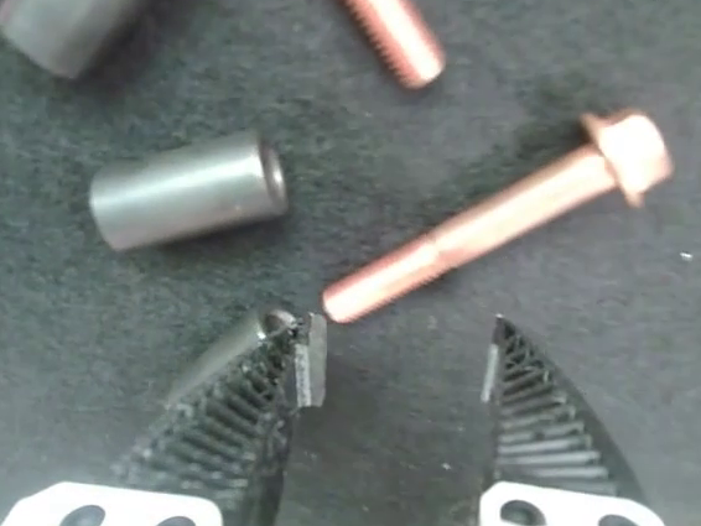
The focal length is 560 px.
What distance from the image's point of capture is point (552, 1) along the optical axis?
10.7 cm

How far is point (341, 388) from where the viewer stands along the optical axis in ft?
0.51

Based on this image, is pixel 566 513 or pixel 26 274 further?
pixel 26 274

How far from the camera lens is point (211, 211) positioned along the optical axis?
0.386 ft

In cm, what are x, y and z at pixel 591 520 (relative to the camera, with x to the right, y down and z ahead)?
(3.2, 3.4, 7.6)

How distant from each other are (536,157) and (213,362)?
0.09m

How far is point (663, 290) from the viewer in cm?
13.5

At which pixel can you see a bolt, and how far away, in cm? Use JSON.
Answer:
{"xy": [483, 224], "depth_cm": 12.3}

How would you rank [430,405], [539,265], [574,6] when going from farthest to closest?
[430,405] → [539,265] → [574,6]

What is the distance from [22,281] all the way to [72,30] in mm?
70

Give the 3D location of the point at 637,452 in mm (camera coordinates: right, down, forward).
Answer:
(79, 52, 159)

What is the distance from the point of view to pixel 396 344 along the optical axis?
14.8cm

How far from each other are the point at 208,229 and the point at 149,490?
0.06 m

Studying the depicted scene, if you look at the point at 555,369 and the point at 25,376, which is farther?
the point at 25,376

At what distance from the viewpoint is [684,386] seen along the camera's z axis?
148 mm

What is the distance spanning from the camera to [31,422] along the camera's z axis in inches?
6.66

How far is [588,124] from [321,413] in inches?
4.02

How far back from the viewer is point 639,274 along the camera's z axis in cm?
13.3
